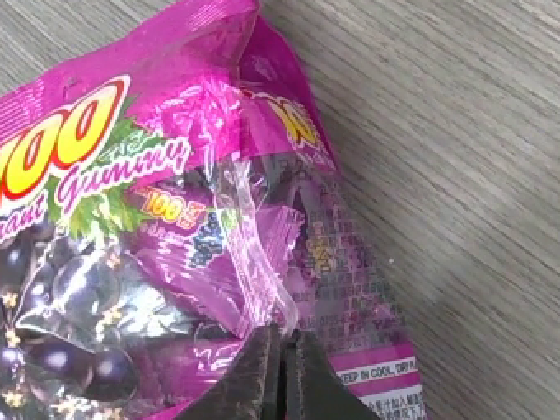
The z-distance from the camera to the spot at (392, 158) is 0.194 meters.
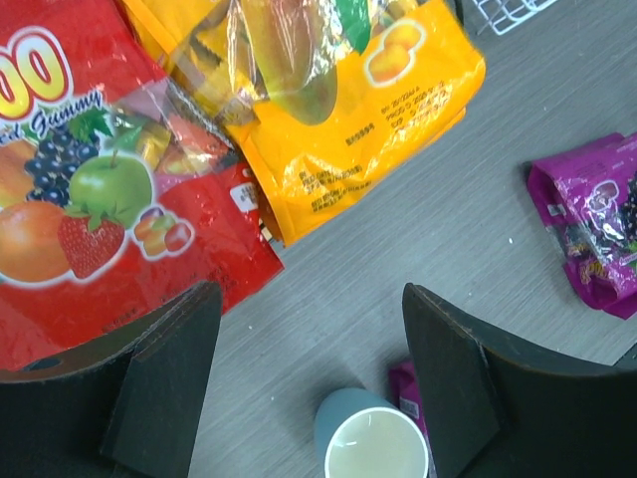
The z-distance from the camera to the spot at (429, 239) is 0.430 meters.
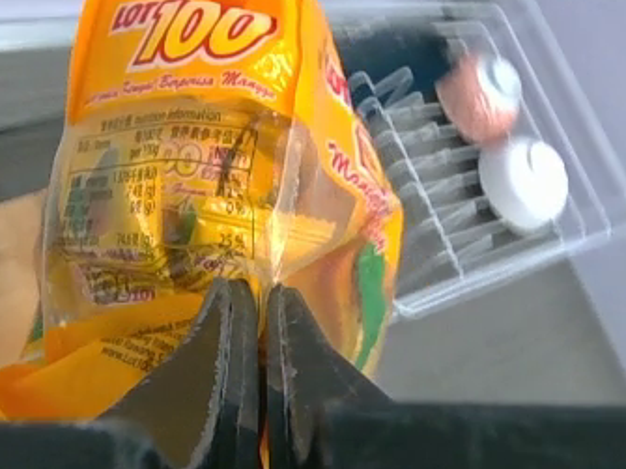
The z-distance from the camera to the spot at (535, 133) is 0.935 meters.
